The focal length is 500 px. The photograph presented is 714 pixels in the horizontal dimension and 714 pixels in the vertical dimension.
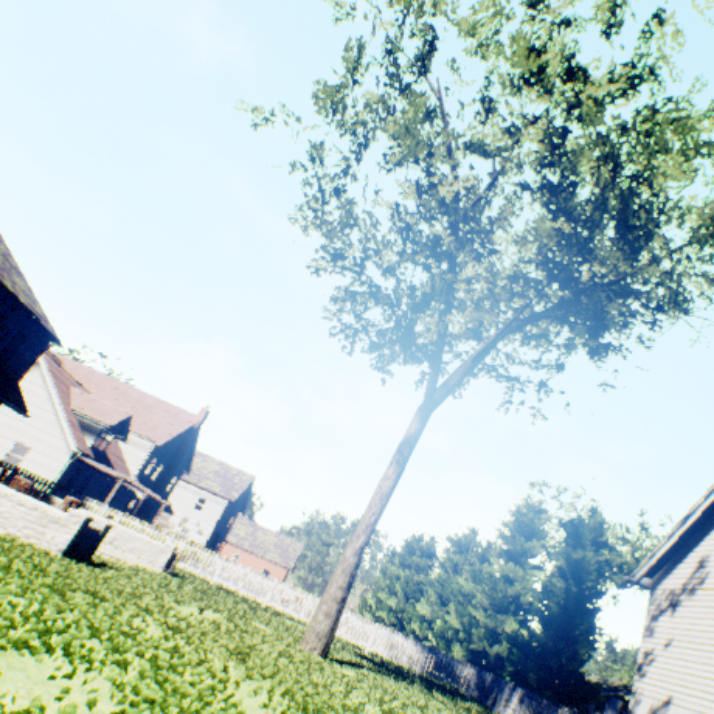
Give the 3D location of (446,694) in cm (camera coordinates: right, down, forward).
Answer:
(349, 1315, 1792)

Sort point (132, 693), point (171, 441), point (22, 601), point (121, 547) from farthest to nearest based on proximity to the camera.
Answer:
point (171, 441) > point (121, 547) > point (22, 601) > point (132, 693)

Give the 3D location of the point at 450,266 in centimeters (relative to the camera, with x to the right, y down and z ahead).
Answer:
(334, -306, 1740)

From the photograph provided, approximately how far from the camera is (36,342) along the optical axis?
77.0ft

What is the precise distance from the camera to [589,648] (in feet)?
78.2

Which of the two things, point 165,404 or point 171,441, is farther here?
point 165,404

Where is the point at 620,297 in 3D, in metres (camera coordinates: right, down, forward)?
(9.99, -2.19, 18.28)

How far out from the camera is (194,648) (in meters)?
7.68

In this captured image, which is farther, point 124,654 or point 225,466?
point 225,466

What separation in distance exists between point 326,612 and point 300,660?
259 cm

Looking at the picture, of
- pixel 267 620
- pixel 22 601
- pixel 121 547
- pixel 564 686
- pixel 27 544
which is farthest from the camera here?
pixel 564 686

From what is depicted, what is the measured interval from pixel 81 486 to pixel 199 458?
30.5 m

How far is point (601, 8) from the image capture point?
1154 cm

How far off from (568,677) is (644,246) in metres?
22.9

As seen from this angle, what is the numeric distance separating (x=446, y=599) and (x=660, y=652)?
30.0 m

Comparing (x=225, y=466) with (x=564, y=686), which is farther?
(x=225, y=466)

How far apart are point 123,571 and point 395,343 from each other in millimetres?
11312

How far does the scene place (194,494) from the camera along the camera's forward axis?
56.6 m

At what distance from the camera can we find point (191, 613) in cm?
1101

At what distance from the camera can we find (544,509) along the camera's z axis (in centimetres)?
3498

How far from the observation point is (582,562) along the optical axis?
26067 millimetres

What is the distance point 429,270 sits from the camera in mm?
15618

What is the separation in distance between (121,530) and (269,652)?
13.0 meters
